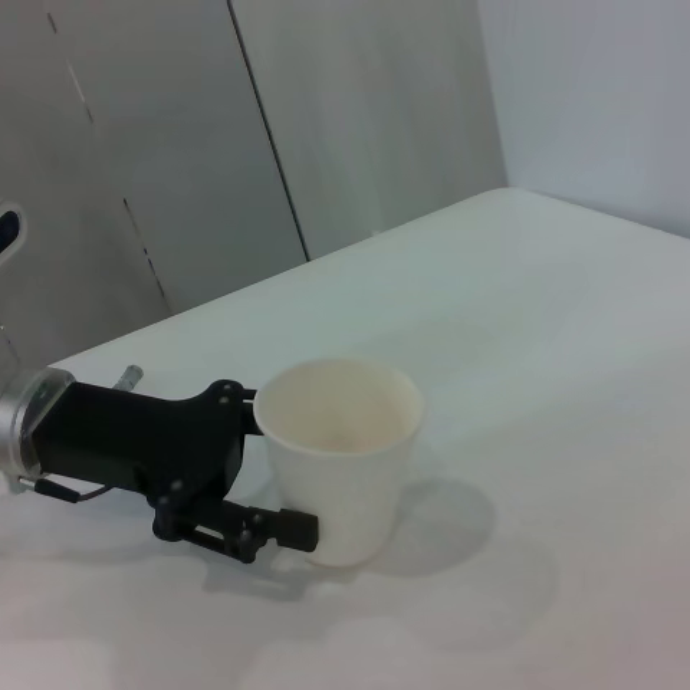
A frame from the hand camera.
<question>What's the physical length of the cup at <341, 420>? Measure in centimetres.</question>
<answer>Roughly 9.6 cm.</answer>
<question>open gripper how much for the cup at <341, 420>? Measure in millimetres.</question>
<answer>Roughly 67 mm.</answer>
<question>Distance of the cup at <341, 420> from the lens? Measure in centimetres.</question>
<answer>Roughly 44.4 cm.</answer>
